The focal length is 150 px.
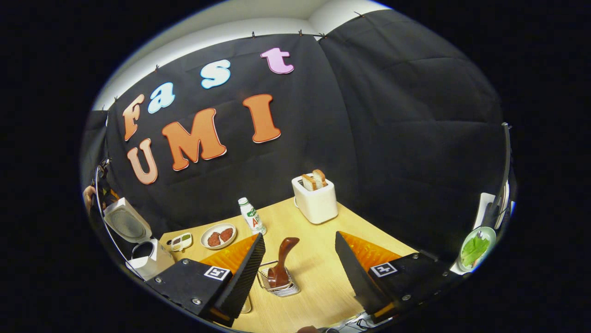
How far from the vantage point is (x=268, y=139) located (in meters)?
0.786

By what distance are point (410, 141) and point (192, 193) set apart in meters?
1.183

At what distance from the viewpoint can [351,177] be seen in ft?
3.337

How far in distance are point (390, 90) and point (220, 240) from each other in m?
1.124

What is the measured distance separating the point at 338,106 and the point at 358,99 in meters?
0.179

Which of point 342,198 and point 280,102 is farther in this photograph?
point 342,198

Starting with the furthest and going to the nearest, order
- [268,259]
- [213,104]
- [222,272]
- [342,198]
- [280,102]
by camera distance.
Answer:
[342,198] → [280,102] → [213,104] → [268,259] → [222,272]

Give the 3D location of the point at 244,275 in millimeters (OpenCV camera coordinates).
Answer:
(-36, 82, 71)

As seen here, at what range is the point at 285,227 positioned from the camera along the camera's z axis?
1.870 ft

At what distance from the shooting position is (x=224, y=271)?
62mm

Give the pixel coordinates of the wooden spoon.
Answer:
[279, 267]

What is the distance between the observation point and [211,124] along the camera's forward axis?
657mm

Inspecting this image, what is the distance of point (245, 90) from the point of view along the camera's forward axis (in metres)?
0.675

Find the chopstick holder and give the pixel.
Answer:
(277, 286)

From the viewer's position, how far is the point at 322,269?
0.317 metres

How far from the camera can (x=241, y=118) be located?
2.320 feet

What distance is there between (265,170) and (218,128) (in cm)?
37.6

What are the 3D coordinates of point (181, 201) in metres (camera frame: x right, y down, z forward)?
(-0.688, 0.219, 0.668)

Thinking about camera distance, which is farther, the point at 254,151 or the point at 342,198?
the point at 342,198
